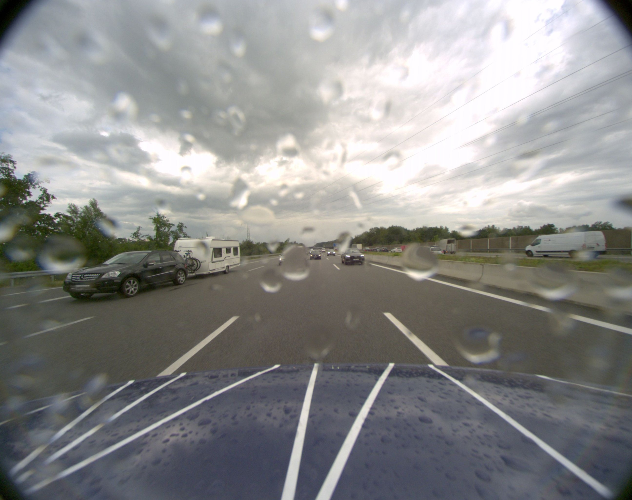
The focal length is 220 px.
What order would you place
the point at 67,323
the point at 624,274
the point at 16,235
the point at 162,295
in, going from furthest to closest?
the point at 16,235
the point at 162,295
the point at 624,274
the point at 67,323

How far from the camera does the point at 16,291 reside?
11.3 metres

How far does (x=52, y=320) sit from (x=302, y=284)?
8.01 metres

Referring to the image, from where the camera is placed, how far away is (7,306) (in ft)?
25.5

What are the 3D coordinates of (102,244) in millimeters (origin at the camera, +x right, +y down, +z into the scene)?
(-18639, -639, 19236)

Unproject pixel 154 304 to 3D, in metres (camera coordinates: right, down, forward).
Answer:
(-5.45, 1.74, 7.44)

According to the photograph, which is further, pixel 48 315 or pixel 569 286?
pixel 48 315

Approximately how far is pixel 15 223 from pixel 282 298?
30142mm

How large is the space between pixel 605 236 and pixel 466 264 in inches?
809

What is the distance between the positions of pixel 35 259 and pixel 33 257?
4.63 ft

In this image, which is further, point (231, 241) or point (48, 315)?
point (231, 241)

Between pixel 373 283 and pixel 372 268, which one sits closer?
pixel 373 283

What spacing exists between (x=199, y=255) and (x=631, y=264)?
18.7m

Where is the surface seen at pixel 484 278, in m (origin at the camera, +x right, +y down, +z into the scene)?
(6.54, 1.02, 8.68)

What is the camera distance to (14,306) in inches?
301

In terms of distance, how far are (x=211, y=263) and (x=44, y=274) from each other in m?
11.3

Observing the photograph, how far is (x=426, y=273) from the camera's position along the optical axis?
13053mm

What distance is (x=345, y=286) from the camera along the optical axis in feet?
32.6

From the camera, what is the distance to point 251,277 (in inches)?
551

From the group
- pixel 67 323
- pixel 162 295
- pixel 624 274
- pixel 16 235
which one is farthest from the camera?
pixel 16 235

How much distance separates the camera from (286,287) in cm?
988

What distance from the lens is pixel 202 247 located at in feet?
45.3

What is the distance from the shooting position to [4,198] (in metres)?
20.7
